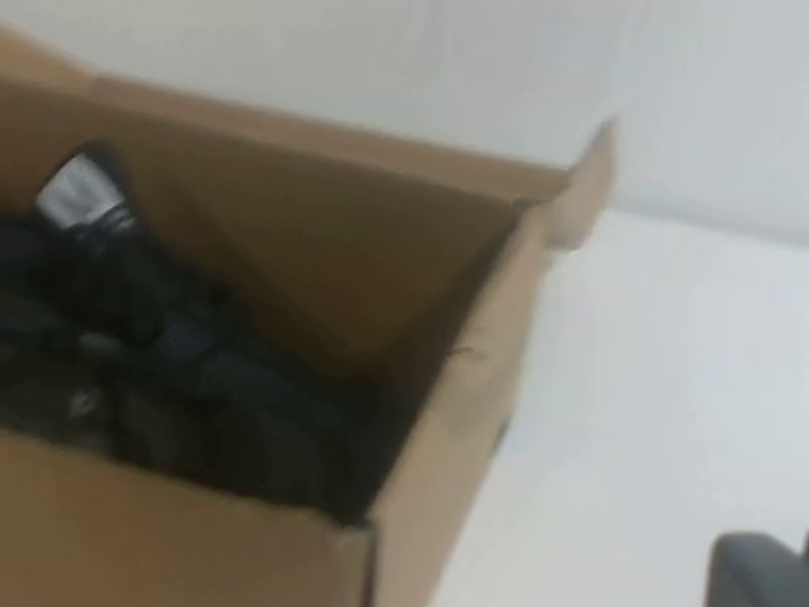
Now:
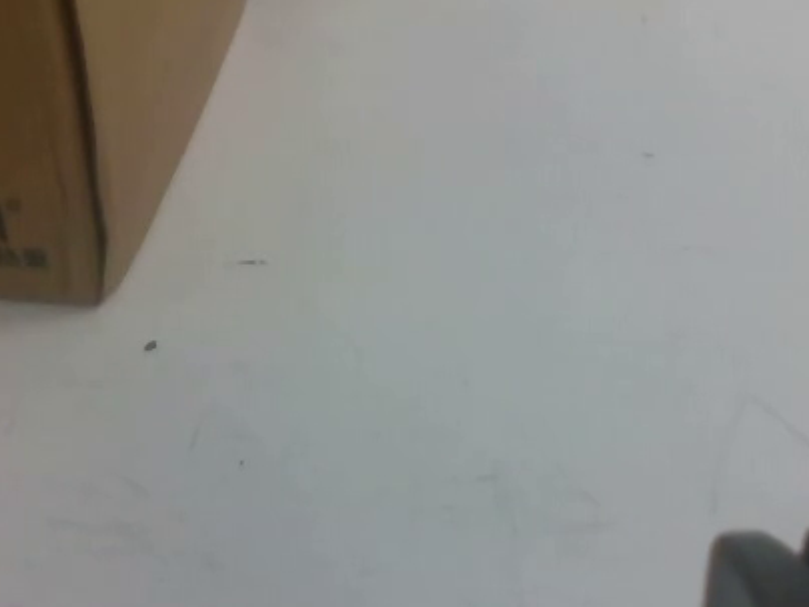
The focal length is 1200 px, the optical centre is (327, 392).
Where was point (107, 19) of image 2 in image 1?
[387, 604]
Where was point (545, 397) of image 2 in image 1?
out of view
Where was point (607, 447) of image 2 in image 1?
out of view
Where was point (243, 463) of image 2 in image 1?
out of view
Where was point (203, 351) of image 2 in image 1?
out of view
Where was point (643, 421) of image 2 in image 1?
out of view
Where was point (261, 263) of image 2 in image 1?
out of view
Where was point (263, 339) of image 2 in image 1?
out of view
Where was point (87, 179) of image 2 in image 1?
out of view
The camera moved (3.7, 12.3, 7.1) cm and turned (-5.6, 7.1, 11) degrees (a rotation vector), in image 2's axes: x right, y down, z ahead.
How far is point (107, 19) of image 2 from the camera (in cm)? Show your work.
Match in image 1: (387, 604)
Lens distortion: small
Corrected for the turn = (387, 604) rotated by (5.6, -7.1, -11) degrees = (267, 484)
Disparity in y = 484 - 19 = 465 px
Pixels from centre = 484 - 392 = 92 px
Depth = (focal length · move down - pixels from centre · move ahead) / disparity = (1200 · 12.3 - 92 · 7.1) / 465 = (14760 - 653.2) / 465 = 14106.8 / 465 = 30.3 cm
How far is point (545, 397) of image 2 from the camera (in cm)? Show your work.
Match in image 1: out of view, so can't triangulate
Depth by eye ≈ 30.8 cm
